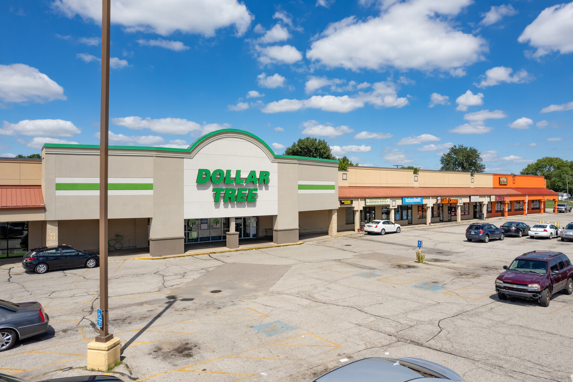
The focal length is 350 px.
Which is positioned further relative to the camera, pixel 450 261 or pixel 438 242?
pixel 438 242

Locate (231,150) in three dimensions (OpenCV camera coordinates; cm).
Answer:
(-433, -322, 2817)

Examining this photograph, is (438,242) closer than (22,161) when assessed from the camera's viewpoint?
No

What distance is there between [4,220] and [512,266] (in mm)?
27916

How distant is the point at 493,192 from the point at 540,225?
21.9 meters

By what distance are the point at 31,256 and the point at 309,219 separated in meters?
24.4

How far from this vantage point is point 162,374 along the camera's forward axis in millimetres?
8686

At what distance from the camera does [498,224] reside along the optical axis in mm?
46363

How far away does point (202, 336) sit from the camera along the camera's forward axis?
36.4 ft

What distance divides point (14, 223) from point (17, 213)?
347 cm

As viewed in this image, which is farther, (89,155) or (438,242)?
(438,242)

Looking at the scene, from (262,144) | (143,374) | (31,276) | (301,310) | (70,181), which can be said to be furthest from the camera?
(262,144)

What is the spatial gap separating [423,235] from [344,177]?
10.3 m

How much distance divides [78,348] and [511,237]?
37.7 m

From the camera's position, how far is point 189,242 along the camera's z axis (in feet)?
103

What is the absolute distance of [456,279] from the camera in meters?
18.5

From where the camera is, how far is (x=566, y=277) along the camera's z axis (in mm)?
15223

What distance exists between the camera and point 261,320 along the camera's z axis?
12499 mm

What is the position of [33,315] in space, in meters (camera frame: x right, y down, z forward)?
(-7.57, 3.73, 10.70)

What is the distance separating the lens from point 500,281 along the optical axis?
47.2 feet

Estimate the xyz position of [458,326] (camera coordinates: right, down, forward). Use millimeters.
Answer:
(5668, 4459, 11740)

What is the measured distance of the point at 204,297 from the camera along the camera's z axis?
15.6 metres

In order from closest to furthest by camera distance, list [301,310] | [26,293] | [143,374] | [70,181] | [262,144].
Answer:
[143,374], [301,310], [26,293], [70,181], [262,144]
